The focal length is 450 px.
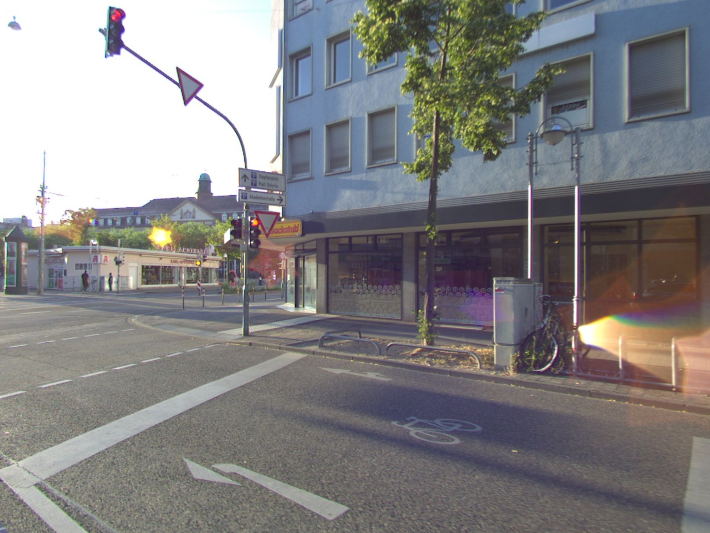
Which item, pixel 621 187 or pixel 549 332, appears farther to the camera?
pixel 621 187

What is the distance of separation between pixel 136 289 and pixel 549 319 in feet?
147

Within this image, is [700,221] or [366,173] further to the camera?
[366,173]

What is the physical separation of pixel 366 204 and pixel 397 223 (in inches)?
114

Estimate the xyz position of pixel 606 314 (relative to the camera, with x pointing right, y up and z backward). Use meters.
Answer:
(5.87, -1.08, -11.15)

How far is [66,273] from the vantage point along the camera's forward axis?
4033 centimetres

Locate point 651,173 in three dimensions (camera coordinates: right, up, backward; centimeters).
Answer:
(657, 200, -1065)

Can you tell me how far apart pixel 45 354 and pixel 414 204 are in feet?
33.7

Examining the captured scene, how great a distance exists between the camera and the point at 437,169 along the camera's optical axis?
10545 millimetres

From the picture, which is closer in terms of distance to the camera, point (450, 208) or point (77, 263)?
point (450, 208)

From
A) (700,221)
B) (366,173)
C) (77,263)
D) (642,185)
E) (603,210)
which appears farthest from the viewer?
(77,263)

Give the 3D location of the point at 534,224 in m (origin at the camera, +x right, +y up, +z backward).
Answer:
(4.34, 1.00, -11.43)

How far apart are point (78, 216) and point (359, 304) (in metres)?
52.4

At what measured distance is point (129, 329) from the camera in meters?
13.0

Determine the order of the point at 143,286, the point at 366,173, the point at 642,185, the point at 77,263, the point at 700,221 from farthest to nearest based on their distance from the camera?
1. the point at 143,286
2. the point at 77,263
3. the point at 366,173
4. the point at 700,221
5. the point at 642,185

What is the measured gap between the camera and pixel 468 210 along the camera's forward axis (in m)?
11.2

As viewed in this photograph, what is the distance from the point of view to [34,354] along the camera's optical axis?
8480mm

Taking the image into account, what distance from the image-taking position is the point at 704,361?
8.66 metres

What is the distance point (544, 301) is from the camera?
24.7 feet

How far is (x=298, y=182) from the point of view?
16875 millimetres

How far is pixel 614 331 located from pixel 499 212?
3.79m

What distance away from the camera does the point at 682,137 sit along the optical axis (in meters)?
10.4

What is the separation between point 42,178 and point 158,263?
53.0 feet
